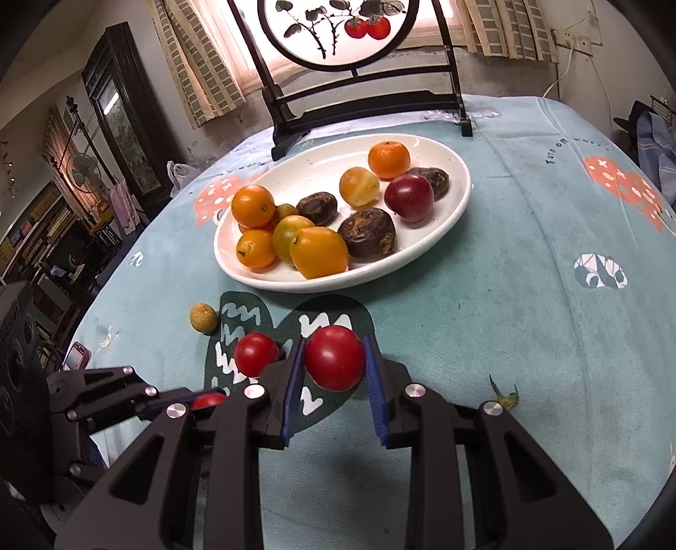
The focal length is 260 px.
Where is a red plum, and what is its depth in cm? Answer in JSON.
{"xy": [408, 197], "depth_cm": 18.3}
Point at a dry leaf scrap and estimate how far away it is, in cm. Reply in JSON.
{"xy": [511, 400], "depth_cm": 10.0}
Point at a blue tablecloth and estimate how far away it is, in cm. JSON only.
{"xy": [548, 337], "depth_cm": 11.2}
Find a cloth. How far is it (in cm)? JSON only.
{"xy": [239, 312], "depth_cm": 20.7}
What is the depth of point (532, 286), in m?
0.137
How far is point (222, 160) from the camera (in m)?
0.565
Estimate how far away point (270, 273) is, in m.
0.215
